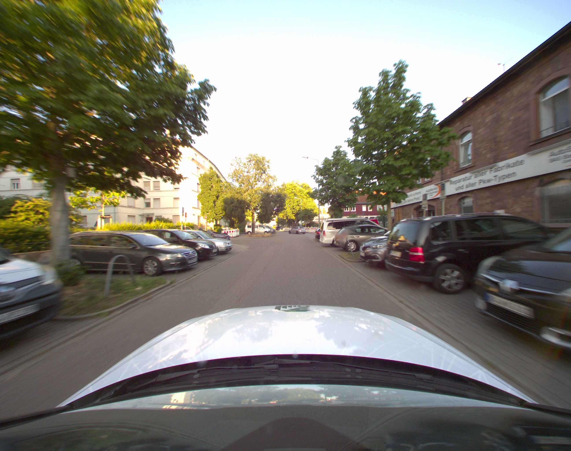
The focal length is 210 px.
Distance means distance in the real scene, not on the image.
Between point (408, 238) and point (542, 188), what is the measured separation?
875cm

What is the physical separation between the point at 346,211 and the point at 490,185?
35.9m

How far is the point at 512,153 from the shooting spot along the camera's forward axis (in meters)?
9.76

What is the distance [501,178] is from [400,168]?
5.50 metres

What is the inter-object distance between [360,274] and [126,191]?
28.0 feet

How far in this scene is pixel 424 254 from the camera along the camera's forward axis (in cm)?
454

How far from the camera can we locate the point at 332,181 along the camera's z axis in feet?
65.3

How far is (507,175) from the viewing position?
9.75 meters

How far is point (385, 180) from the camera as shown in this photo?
9.14 meters

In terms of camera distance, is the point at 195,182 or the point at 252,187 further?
the point at 195,182

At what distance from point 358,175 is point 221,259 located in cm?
775

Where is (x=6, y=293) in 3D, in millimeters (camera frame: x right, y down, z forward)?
(-3618, 877, 2734)

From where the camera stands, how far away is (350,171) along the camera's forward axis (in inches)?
373

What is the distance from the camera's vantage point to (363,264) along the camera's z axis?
7916 mm

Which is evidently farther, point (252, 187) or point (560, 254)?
point (252, 187)

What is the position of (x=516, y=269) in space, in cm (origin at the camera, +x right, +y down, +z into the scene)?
(284, 56, 267)

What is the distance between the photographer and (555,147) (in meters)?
7.92

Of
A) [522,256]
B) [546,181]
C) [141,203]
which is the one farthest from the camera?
[141,203]

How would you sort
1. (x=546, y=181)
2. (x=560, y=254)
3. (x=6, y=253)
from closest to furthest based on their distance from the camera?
(x=560, y=254) < (x=6, y=253) < (x=546, y=181)

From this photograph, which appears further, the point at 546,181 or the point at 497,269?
the point at 546,181

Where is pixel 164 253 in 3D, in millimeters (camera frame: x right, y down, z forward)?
(-4145, 945, 7068)

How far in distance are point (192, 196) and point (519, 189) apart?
39.3 m

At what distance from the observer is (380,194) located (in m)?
10.6
